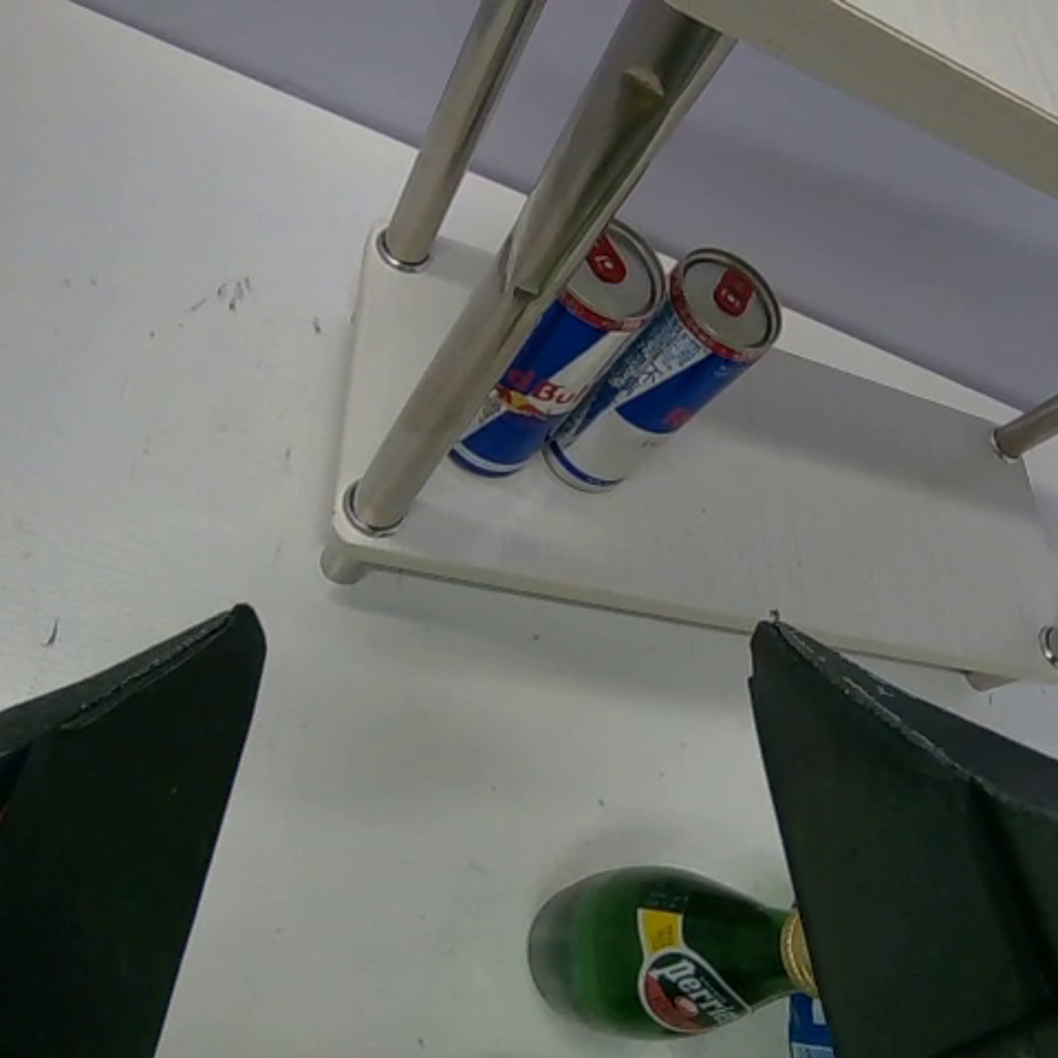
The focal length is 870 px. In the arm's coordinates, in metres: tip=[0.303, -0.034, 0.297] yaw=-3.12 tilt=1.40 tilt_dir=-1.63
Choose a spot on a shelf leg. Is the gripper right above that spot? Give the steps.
Shelf leg: pixel (660, 60)
Spot straight below the gripper: (249, 854)
Error right in the picture ≈ 0.021 m
Error up in the picture ≈ 0.133 m
Picture right, in the arm's axes = (cos(yaw), sin(yaw)) = (cos(-3.12), sin(-3.12)) = (-1.000, -0.022)
Picture up, in the arm's axes = (-sin(yaw), cos(yaw)) = (0.022, -1.000)
Move = error right × picture right + error up × picture up = 0.021 × (-1.000, -0.022) + 0.133 × (0.022, -1.000) = (-0.018, -0.133) m
Goal = tip + move = (0.303, -0.034) + (-0.018, -0.133) = (0.285, -0.167) m
Length of the move = √((-0.018)² + (-0.133)²) = 0.134 m
Lined up (within 0.02 m)? 0.134 ≥ 0.02, so no
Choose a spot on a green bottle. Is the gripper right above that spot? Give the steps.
Green bottle: pixel (651, 953)
Spot straight below the gripper: (249, 854)
Error right in the picture ≈ 0.141 m
Error up in the picture ≈ -0.038 m
Picture right, in the arm's axes = (cos(yaw), sin(yaw)) = (cos(-3.12), sin(-3.12)) = (-1.000, -0.022)
Picture up, in the arm's axes = (-sin(yaw), cos(yaw)) = (0.022, -1.000)
Move = error right × picture right + error up × picture up = 0.141 × (-1.000, -0.022) + (-0.038) × (0.022, -1.000) = (-0.142, 0.035) m
Goal = tip + move = (0.303, -0.034) + (-0.142, 0.035) = (0.161, 0.001) m
Length of the move = √((-0.142)² + 0.035²) = 0.146 m
Lined up (within 0.02 m)? 0.146 ≥ 0.02, so no
